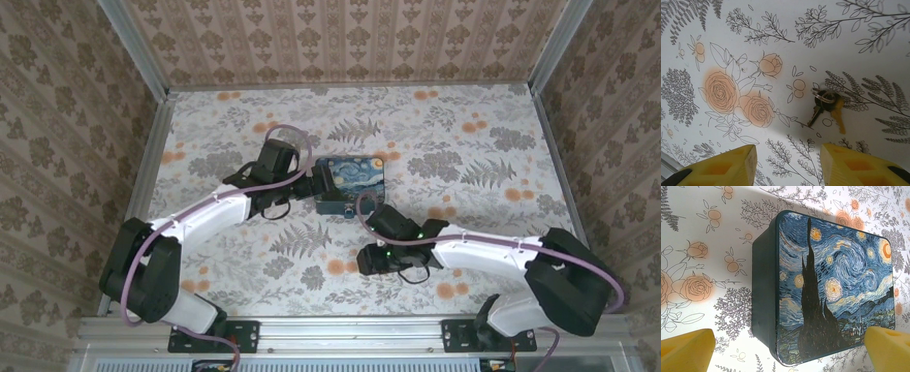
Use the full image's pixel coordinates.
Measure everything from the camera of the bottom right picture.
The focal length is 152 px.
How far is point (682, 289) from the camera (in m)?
0.148
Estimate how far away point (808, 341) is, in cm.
12.8
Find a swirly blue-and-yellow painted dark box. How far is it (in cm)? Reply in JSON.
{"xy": [831, 283], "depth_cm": 14.5}
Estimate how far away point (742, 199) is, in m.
0.184
